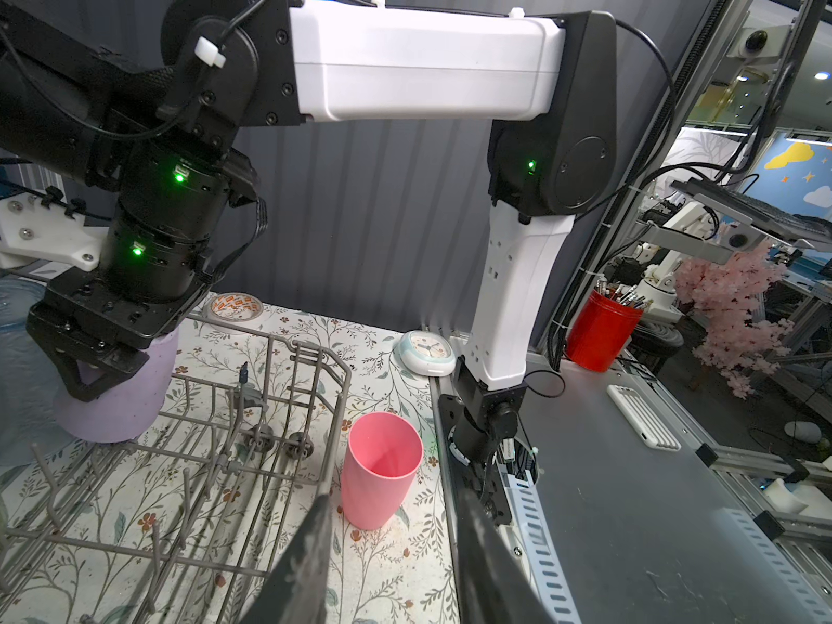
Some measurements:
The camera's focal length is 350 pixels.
**Question:** A horizontal scan of the image sees the lilac tumbler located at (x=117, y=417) before the pink cup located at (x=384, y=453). At which edge, right or left, does the scan finish?
**Answer:** right

**Question:** Working rightmost-first in the camera view, which should be grasped before the other, the lilac tumbler or the pink cup?
**Answer:** the pink cup

**Question:** Imagine wiping the image blank with a sideways stroke beginning at the right border. Does the dish rack located at (x=207, y=547) vanish ahead of the centre point?
**Answer:** no

**Question:** If the camera rolled a half turn around its lens axis, which side of the image would the dish rack located at (x=207, y=547) be on, right or left?
**Answer:** right

